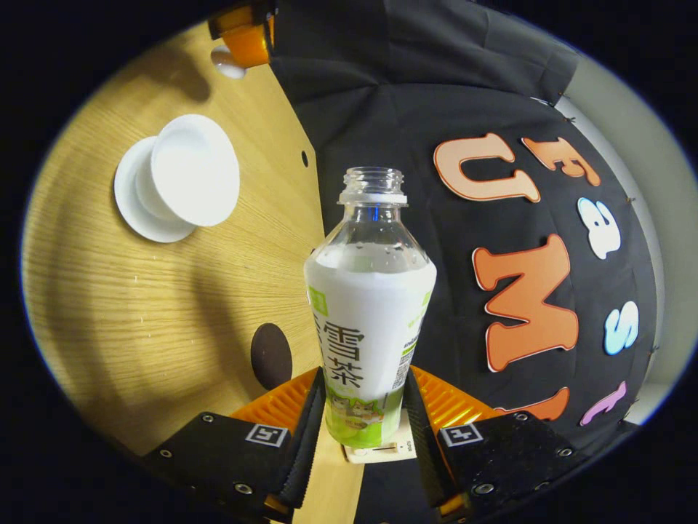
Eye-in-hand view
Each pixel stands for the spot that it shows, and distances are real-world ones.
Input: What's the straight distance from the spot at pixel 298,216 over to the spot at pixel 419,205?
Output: approx. 13 inches
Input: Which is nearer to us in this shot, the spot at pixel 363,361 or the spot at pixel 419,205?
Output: the spot at pixel 363,361
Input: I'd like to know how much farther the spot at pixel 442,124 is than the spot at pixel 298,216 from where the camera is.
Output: approx. 7 inches
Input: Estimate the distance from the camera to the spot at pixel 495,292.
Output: approx. 20 inches
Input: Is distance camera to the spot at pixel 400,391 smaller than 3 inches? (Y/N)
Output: N
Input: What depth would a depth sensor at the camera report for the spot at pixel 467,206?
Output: approx. 22 inches
